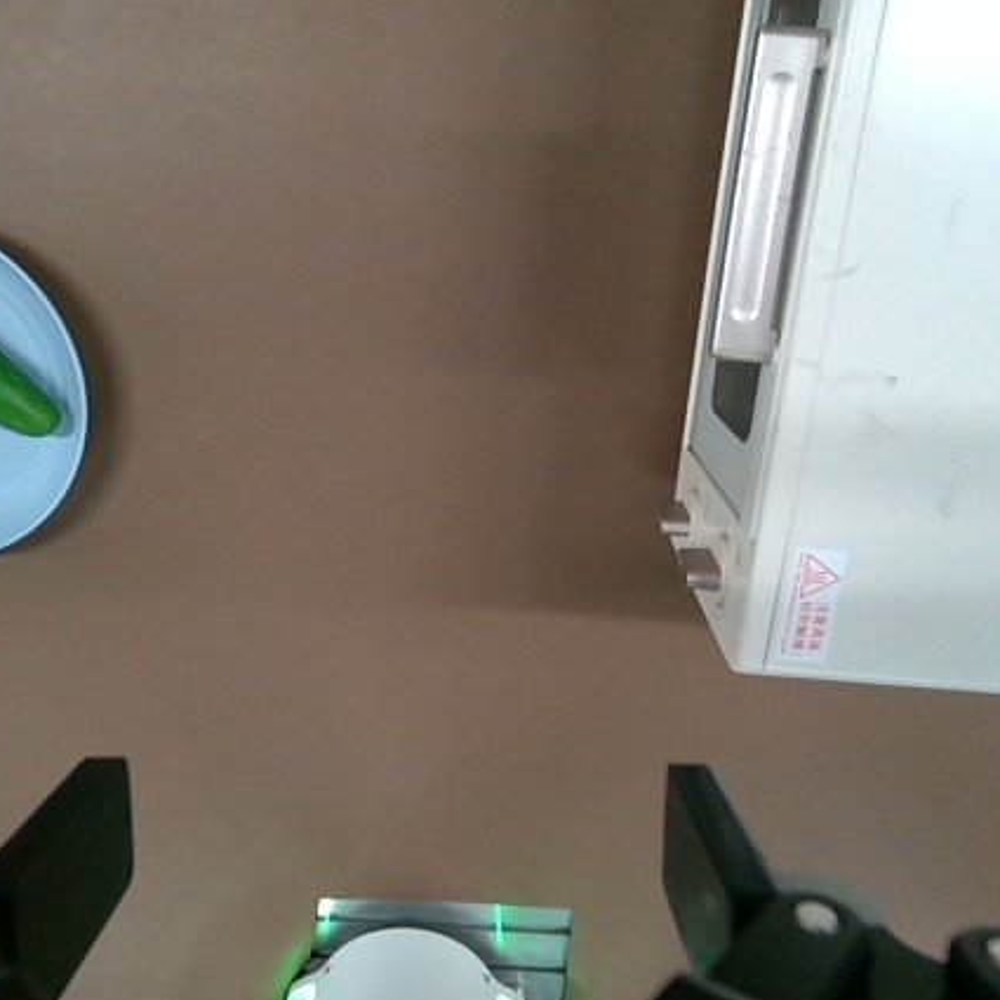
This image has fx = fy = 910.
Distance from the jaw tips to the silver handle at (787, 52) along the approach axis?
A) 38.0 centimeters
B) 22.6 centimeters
B) 22.6 centimeters
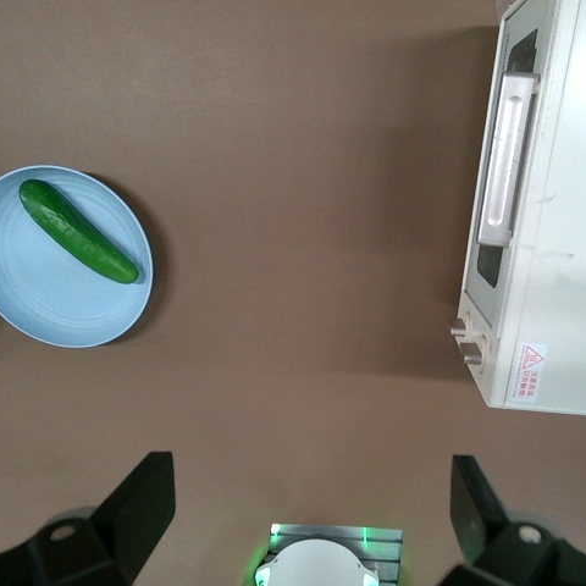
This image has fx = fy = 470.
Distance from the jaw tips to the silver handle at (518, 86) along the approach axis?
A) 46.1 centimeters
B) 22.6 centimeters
B) 22.6 centimeters
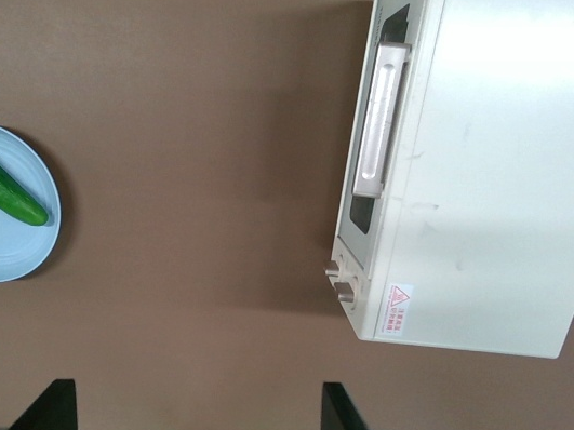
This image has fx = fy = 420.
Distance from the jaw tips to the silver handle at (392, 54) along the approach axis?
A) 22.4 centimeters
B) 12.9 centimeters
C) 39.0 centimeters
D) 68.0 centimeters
A) 22.4 centimeters
